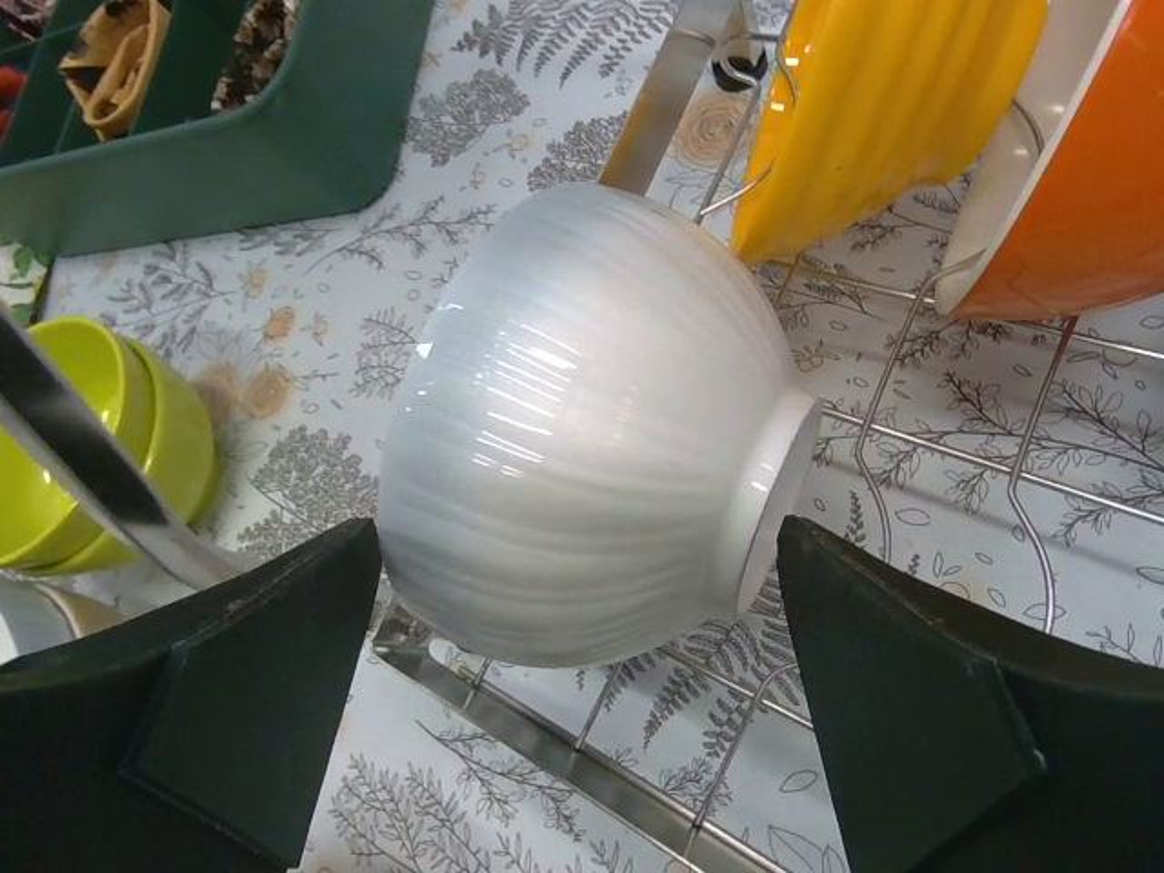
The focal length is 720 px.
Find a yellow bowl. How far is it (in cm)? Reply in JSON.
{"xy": [892, 111], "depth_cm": 15.0}
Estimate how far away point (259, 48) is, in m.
0.347
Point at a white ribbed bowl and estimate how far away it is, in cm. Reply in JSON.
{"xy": [582, 455], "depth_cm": 12.5}
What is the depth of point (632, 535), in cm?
13.0
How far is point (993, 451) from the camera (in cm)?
22.9
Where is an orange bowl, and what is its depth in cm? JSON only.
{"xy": [1073, 200], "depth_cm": 13.2}
